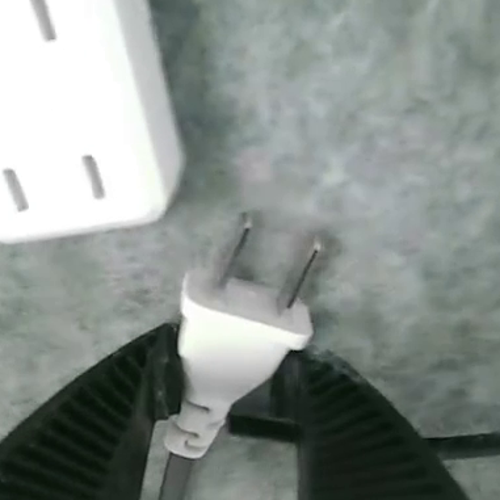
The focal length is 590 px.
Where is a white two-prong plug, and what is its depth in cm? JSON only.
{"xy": [242, 324], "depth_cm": 10.4}
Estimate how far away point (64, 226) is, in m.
0.089
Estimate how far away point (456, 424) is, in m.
0.126
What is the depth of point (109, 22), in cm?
7.5
